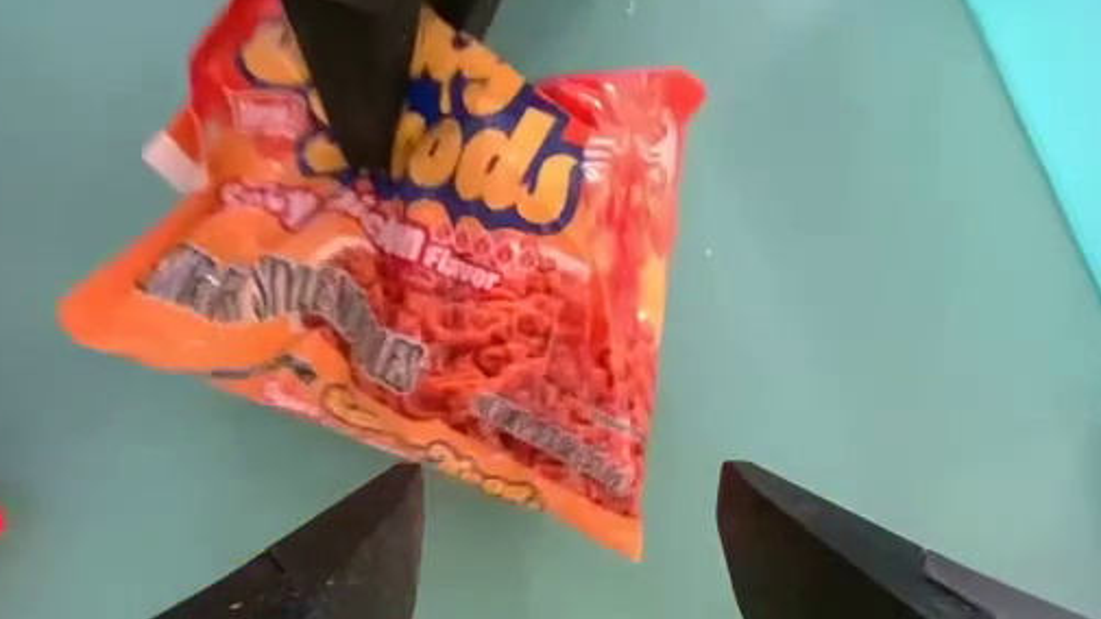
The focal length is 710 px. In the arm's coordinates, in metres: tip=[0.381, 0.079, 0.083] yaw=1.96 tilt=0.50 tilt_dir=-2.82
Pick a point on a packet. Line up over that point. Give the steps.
Packet: pixel (417, 319)
Spot straight below the gripper: (548, 498)
Offset right in the image ≈ -0.028 m
Offset up in the image ≈ 0.030 m
Image right, in the arm's axes = (cos(yaw), sin(yaw)) = (cos(1.96), sin(1.96)) = (-0.379, 0.925)
Image up, in the arm's axes = (-sin(yaw), cos(yaw)) = (-0.925, -0.379)
Move = offset right × image right + offset up × image up = -0.028 × (-0.379, 0.925) + 0.030 × (-0.925, -0.379) = (-0.017, -0.037) m
New position = tip + move = (0.381, 0.079) + (-0.017, -0.037) = (0.364, 0.042) m
Distance to move = √((-0.017)² + (-0.037)²) = 0.041 m
Lined up before moving (within 0.02 m)? 0.041 ≥ 0.02, so no
